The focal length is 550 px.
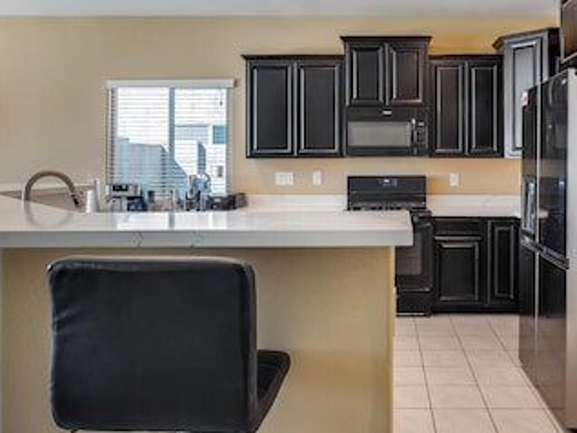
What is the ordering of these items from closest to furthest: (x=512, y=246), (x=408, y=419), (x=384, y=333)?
(x=384, y=333), (x=408, y=419), (x=512, y=246)

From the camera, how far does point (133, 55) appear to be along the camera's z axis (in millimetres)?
5325

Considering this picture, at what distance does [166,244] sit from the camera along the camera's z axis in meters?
1.49

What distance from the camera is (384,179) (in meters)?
4.97

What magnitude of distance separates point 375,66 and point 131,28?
7.74 feet

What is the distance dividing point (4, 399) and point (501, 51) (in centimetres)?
423

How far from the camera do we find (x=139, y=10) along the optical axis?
16.6 feet

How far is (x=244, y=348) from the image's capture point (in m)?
1.21

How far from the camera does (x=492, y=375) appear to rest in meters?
3.36

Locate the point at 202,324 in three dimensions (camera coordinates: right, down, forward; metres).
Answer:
(-0.17, 0.22, 1.22)

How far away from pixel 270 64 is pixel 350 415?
3762mm

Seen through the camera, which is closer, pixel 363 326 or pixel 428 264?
pixel 363 326

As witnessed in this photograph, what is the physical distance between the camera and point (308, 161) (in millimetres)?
5142

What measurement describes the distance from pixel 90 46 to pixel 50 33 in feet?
1.27

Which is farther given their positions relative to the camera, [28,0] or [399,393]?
[28,0]

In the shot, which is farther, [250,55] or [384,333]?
[250,55]

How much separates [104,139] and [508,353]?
400 centimetres

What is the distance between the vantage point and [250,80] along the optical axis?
4.90 metres

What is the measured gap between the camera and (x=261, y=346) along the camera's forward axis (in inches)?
64.8

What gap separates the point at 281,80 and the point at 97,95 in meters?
1.79

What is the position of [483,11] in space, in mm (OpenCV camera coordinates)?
(1747, -1838, 4582)

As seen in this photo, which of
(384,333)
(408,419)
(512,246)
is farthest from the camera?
(512,246)

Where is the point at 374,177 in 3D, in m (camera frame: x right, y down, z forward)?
(0.80, -0.37, 5.01)
